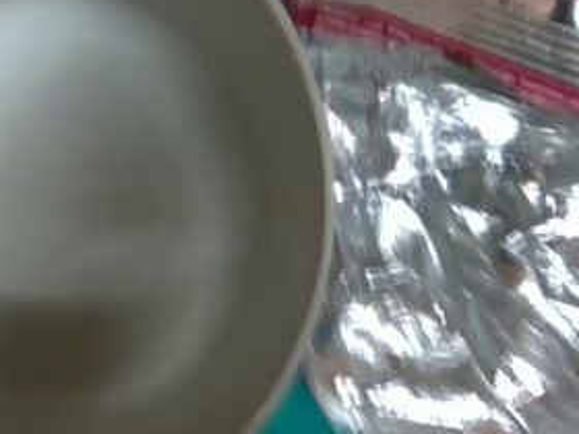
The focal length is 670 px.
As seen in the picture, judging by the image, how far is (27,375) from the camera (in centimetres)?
15.0

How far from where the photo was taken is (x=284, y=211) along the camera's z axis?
0.131 meters

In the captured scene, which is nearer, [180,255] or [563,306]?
[563,306]

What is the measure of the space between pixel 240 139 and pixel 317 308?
0.045 m

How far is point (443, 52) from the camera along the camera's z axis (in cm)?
10.9

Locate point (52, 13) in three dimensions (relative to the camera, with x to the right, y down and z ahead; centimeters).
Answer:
(-5.0, -4.3, 14.0)

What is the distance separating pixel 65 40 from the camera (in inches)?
5.67

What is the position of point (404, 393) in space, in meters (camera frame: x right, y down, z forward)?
(0.019, 0.030, 0.114)

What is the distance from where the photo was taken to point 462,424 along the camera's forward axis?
0.375 ft

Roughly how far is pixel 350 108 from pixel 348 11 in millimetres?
15

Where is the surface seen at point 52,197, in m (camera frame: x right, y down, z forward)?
(-0.055, -0.005, 0.151)

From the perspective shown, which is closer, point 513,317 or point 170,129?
point 513,317

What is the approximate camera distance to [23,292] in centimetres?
15.1

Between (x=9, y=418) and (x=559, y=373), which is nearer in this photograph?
(x=559, y=373)

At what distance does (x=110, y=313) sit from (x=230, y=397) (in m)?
0.040

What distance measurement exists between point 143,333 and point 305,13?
8.0cm

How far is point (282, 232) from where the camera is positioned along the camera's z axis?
133 mm

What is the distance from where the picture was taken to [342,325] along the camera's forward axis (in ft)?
0.383

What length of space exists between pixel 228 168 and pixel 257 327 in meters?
0.036

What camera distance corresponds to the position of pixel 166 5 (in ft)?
0.439

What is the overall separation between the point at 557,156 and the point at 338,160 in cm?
3.3
